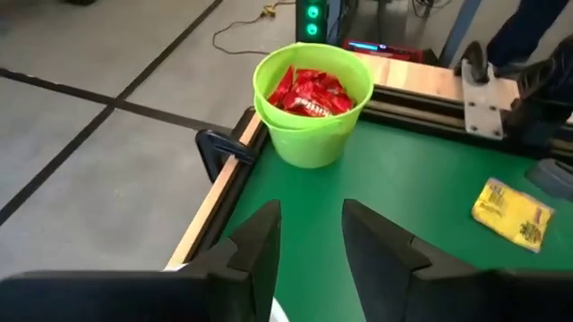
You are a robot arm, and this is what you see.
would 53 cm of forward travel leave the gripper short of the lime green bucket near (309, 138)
No

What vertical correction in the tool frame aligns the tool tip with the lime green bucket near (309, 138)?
3.3 cm down

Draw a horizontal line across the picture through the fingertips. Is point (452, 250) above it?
No

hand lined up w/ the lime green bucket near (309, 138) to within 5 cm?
Yes

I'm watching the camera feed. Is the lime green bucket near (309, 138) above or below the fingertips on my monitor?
Above

